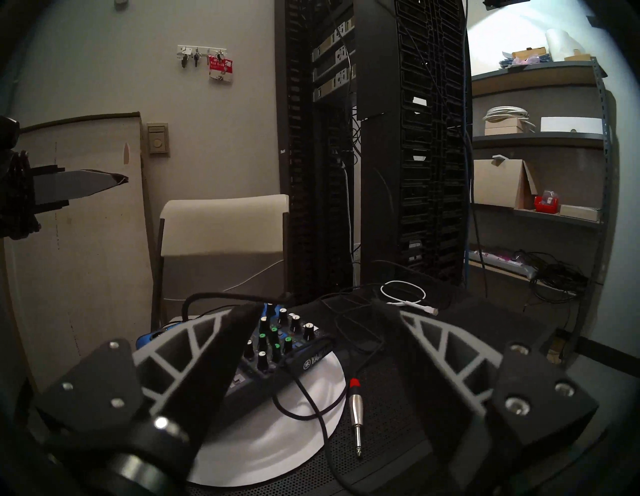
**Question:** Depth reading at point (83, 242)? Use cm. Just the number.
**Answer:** 74.2

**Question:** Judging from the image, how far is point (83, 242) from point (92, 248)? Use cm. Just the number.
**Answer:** 4.3

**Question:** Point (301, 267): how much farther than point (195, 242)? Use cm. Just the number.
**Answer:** 38.4

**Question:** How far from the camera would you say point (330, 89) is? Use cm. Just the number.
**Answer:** 92.2

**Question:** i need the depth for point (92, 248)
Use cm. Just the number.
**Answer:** 75.7

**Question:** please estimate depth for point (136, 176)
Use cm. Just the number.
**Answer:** 83.1

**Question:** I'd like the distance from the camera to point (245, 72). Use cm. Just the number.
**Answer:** 105.0

